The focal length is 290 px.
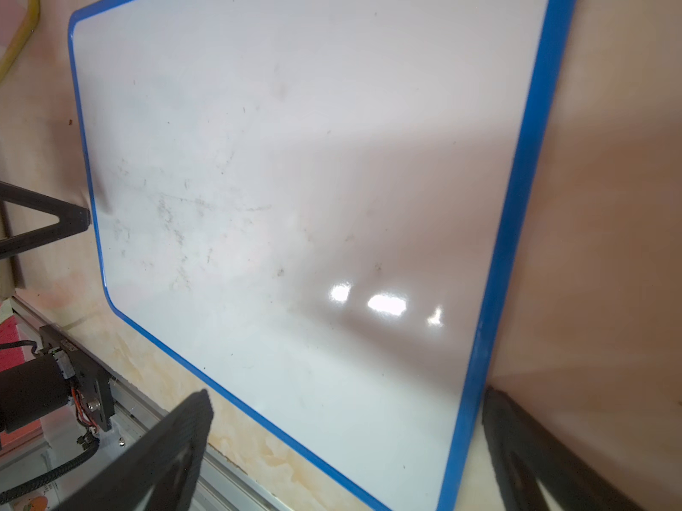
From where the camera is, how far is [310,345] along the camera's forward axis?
0.458 feet

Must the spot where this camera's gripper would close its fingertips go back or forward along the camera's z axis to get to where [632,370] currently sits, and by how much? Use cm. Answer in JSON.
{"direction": "back", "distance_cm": 1.8}

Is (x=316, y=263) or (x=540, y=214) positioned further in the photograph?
(x=316, y=263)

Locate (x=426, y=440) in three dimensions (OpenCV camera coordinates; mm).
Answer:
(34, 69, 116)

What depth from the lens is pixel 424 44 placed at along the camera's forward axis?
0.287 ft

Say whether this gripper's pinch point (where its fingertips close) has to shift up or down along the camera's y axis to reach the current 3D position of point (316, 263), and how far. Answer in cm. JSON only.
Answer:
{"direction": "up", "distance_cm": 4.6}

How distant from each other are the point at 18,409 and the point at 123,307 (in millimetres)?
200

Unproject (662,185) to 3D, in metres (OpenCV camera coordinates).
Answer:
(0.077, -0.016, 0.068)

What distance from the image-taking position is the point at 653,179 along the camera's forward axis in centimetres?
6.9

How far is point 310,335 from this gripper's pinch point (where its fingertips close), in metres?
0.047

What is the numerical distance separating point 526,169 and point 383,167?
0.044m

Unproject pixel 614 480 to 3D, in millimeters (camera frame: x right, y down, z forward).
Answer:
(80, 62, 85)

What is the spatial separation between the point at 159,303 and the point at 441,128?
0.218 meters

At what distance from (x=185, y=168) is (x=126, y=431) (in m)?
0.296

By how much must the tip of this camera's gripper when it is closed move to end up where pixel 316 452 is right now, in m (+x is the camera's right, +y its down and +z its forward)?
(-0.014, 0.048, 0.056)

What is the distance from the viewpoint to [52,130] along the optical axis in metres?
0.260

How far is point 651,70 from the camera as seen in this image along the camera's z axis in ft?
0.215

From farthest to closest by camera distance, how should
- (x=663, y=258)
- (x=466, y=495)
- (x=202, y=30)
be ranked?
(x=202, y=30) > (x=466, y=495) > (x=663, y=258)

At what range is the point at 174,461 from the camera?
8.4 centimetres

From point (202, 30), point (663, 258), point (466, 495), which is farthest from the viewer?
point (202, 30)

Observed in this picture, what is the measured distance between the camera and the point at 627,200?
0.072 m

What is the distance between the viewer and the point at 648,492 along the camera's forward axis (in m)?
0.082

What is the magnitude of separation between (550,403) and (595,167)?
0.067 metres

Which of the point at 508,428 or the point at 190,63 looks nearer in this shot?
the point at 508,428

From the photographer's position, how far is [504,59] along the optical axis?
7.9cm
